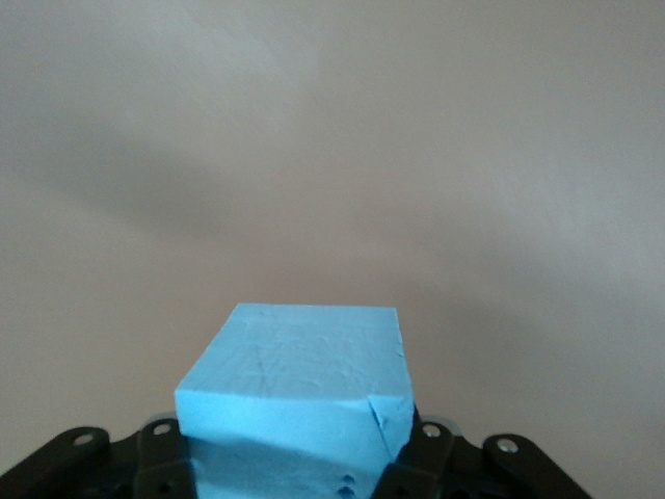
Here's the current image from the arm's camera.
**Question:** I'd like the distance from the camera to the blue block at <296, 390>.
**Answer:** The blue block at <296, 390> has a depth from the camera of 10 centimetres.

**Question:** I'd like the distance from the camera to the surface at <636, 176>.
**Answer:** The surface at <636, 176> has a depth from the camera of 36 centimetres.

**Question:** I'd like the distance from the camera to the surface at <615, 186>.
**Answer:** The surface at <615, 186> has a depth from the camera of 36 centimetres.

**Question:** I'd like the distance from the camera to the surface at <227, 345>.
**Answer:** The surface at <227, 345> has a depth from the camera of 13 centimetres.

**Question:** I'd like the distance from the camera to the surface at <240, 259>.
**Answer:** The surface at <240, 259> has a depth from the camera of 40 centimetres.

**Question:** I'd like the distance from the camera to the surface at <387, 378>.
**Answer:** The surface at <387, 378> has a depth from the camera of 11 centimetres.

